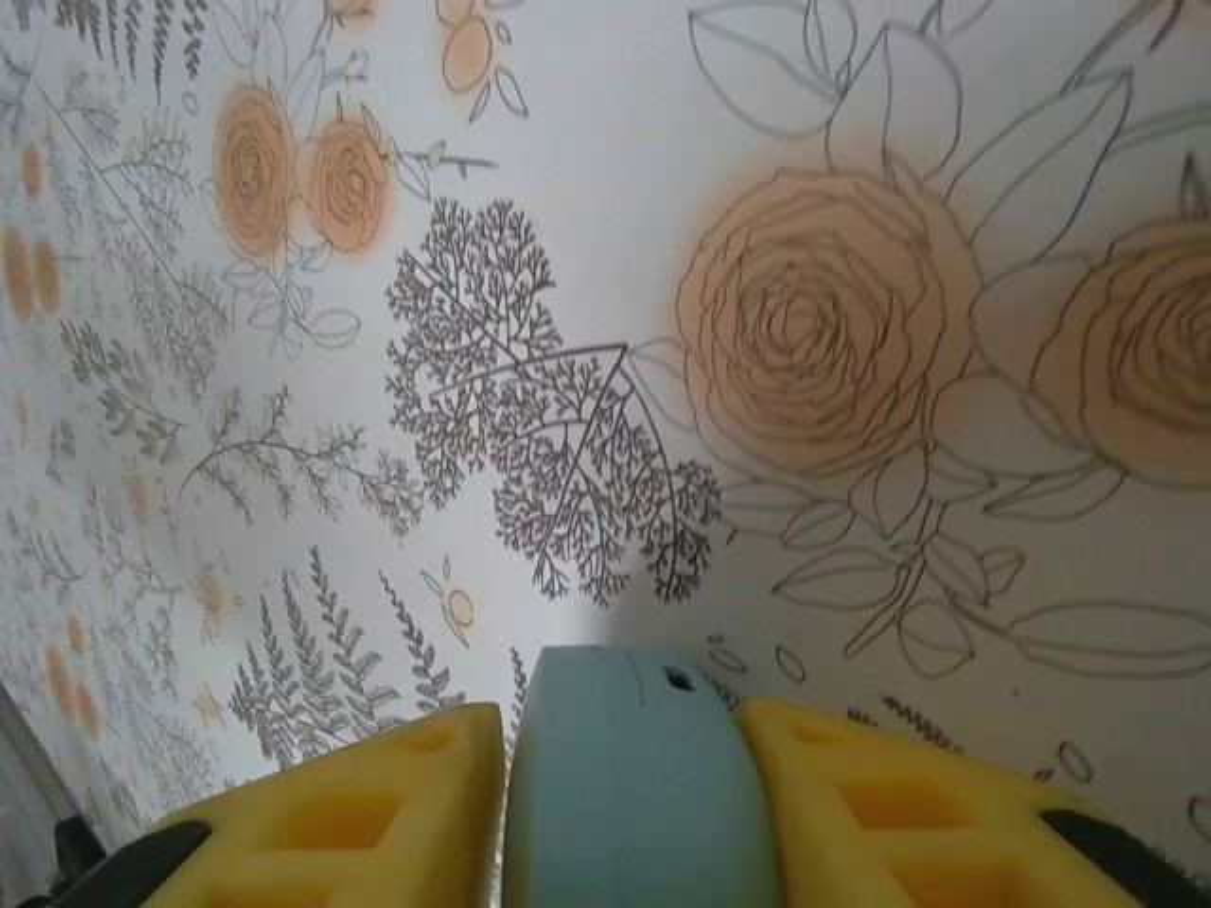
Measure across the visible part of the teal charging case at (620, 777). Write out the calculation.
Real size ≈ 2.7 cm
Edge pixels: (511, 777), (759, 777)
Apparent size = 759 - 511 = 248 px
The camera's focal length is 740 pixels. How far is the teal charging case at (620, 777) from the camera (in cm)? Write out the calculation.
Depth = focal length * real size / apparent size = 740 * 2.7 / 248 = 8.1 cm
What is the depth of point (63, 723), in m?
0.38
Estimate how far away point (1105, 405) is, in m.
0.08
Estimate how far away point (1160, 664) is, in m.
0.08
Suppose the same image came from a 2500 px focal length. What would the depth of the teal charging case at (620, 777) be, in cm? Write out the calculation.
Depth = focal length * real size / apparent size = 2500 * 2.7 / 248 = 27.2 cm
